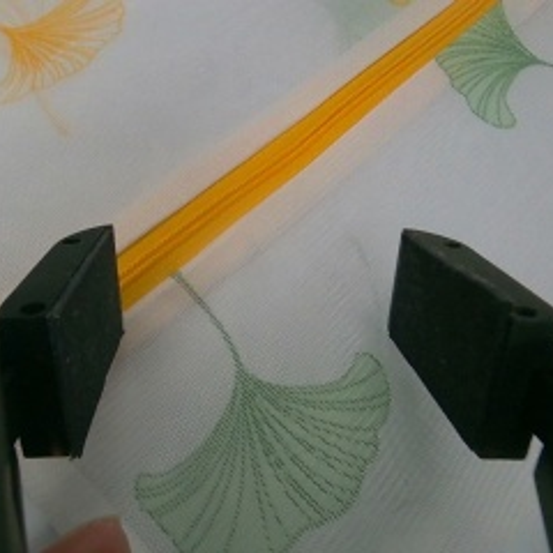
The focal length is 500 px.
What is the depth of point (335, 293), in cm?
12.0
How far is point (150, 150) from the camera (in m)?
0.134
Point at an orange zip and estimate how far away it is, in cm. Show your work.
Position in the image: (289, 157)
Opposite edges: (289, 128), (315, 161)
Size in pixels = √((315 - 289)² + (161 - 128)²) = 42 px
True size ≈ 1.2 cm
Depth = focal length × true size / size in pixels = 500 × 1.2 / 42 = 14.3 cm
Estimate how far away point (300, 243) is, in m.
0.124
